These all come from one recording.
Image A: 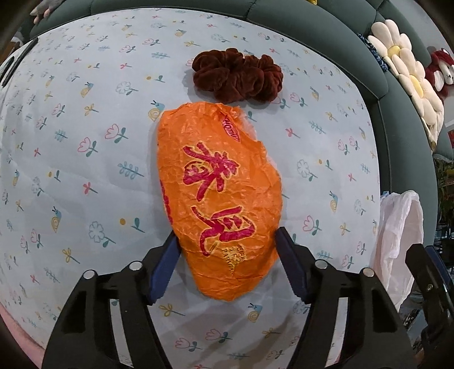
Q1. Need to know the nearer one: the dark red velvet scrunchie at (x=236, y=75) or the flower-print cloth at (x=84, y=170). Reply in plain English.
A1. The flower-print cloth is the nearer one.

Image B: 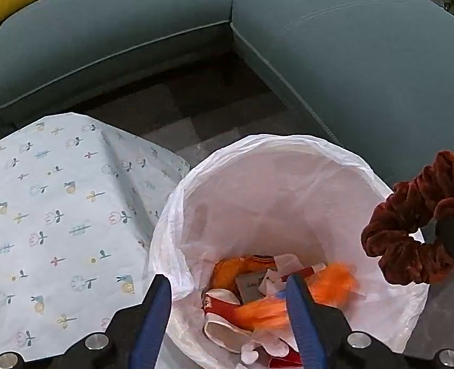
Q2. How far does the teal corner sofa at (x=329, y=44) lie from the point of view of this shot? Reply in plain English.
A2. Approximately 57 cm.

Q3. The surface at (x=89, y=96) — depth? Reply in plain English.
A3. It's roughly 79 cm from the lens.

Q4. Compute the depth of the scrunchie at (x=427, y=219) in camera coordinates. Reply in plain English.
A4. Roughly 15 cm from the viewpoint.

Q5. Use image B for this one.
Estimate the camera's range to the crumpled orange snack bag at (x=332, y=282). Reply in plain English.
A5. Around 36 cm.

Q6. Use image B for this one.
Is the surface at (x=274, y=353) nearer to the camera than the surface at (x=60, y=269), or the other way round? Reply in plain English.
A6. The surface at (x=60, y=269) is closest.

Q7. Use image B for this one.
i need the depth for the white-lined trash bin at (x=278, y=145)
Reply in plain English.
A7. It's 32 cm away.

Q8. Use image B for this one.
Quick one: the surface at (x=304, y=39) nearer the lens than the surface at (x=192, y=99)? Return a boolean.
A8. True

